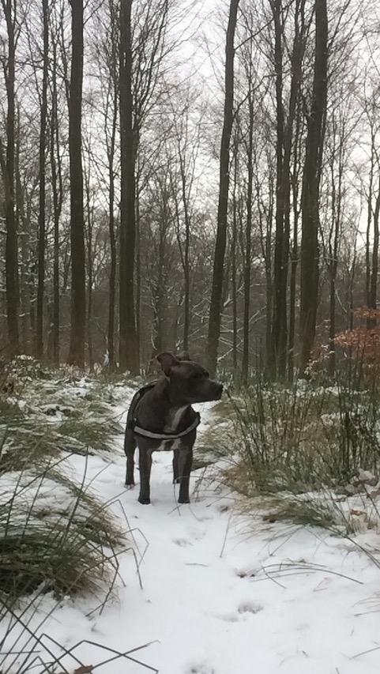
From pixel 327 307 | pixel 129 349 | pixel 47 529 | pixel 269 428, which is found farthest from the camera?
pixel 327 307

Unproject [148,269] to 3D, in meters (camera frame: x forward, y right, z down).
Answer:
(31.19, -2.55, -4.22)

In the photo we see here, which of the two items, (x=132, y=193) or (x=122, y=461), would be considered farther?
(x=132, y=193)

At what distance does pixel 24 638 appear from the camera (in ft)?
5.83

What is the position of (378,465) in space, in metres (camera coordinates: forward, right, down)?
(3.66, 1.37, 0.93)

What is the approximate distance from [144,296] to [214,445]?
28178mm

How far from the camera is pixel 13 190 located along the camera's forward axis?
48.1ft

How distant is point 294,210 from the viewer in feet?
62.4

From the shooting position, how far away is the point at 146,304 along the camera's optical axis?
32.4 m

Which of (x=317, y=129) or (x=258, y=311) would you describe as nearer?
(x=317, y=129)

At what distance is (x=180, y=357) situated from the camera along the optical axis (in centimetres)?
394

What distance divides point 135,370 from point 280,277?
5748 millimetres

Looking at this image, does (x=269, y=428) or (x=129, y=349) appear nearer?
(x=269, y=428)

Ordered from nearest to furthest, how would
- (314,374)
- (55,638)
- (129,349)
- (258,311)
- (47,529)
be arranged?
1. (55,638)
2. (47,529)
3. (314,374)
4. (129,349)
5. (258,311)

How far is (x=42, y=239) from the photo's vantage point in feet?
56.9

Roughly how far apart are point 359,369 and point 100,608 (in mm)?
2818

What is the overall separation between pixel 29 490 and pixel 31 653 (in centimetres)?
144

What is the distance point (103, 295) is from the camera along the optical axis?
3878 centimetres

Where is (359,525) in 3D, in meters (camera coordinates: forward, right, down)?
(2.79, 0.94, 1.05)

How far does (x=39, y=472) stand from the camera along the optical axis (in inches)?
121

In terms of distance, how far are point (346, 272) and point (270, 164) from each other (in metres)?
16.4

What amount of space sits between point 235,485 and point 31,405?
2.56m

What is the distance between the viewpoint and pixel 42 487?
9.95 feet
